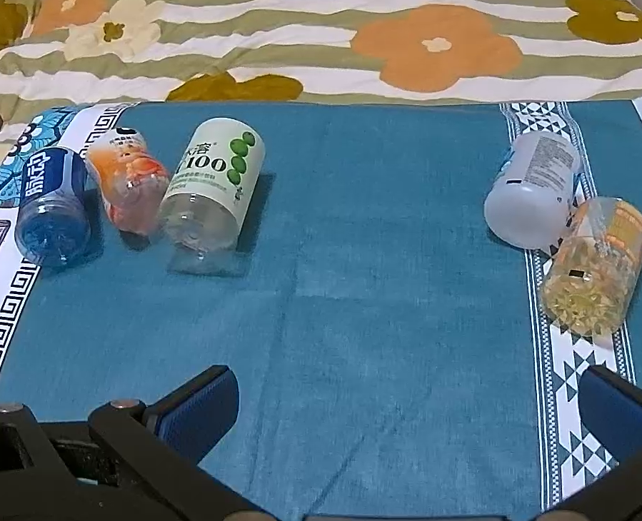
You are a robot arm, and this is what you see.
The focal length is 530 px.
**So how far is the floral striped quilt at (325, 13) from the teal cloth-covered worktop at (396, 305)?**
77.8 centimeters

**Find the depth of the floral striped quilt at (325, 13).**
95.1 centimeters

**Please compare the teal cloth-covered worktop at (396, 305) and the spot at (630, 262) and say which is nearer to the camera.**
the spot at (630, 262)

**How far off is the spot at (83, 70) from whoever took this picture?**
94.0 centimeters

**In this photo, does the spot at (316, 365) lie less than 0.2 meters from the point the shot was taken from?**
no

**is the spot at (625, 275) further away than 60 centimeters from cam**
no

